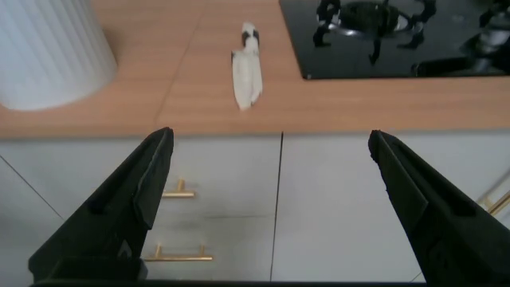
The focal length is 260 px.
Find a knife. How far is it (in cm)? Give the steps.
Pixel: (247, 68)
Edge pixels: (232, 66), (260, 65)
Span in pixels = sqrt((260 - 232)**2 + (66 - 65)**2) = 28 px
True span ~ 4.3 cm
Distance = focal length * true span / span in pixels = 260 * 4.3 / 28 = 39.9 cm
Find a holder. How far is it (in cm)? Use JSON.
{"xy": [48, 48], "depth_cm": 30.5}
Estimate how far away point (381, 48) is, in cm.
47.6
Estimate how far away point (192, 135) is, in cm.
35.2
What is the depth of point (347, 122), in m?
0.342
